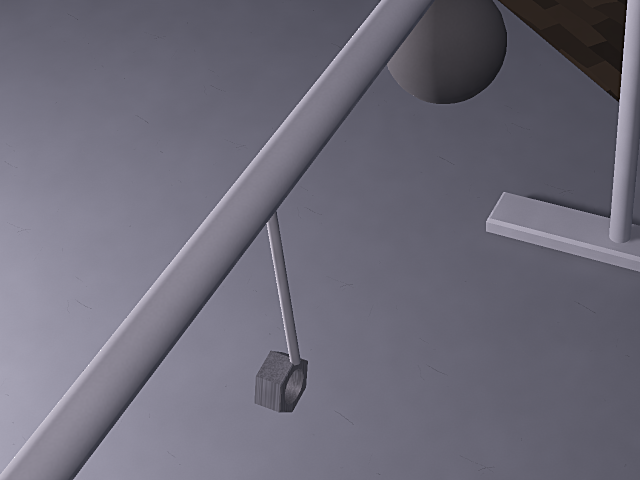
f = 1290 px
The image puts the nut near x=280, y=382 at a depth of 36.7 cm.
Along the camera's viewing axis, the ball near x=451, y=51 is 39.4 cm out.
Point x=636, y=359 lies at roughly 71.7 cm from the camera.
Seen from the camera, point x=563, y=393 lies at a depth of 70.5 cm.
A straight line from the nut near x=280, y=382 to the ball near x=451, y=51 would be 11.4 cm long.
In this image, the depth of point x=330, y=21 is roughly 99.1 cm.
